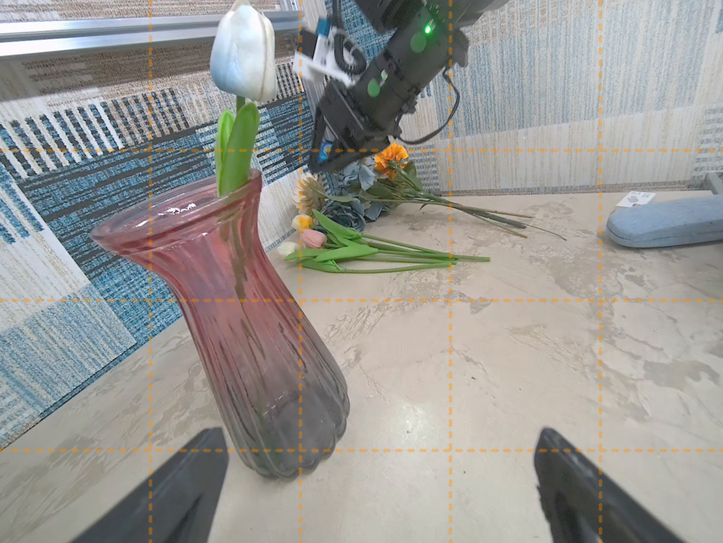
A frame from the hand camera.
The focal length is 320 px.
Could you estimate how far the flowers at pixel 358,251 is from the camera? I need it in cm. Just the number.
53.4
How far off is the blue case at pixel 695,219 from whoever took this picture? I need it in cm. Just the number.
34.3
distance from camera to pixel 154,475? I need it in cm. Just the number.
7.5
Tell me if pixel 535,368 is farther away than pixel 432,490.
Yes
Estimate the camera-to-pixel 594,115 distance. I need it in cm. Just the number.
51.0
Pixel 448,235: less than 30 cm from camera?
No
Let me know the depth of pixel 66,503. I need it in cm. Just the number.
31.6
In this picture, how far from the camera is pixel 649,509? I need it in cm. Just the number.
18.9
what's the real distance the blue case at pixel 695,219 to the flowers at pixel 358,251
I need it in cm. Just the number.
43.0
